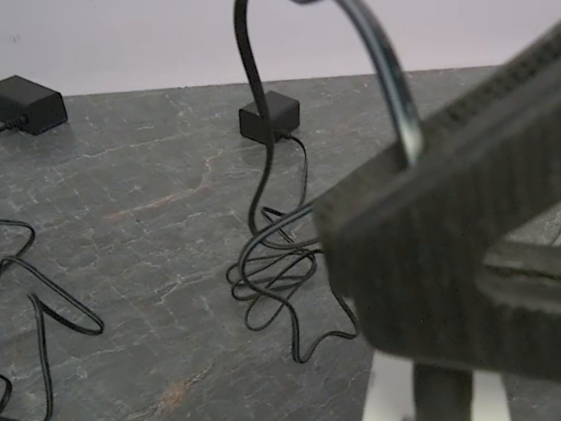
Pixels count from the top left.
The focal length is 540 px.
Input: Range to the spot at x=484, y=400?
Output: 76 mm
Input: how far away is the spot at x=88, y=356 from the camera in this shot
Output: 344 mm
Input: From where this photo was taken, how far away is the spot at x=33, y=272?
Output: 402 mm
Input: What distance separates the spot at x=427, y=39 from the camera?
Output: 707 mm
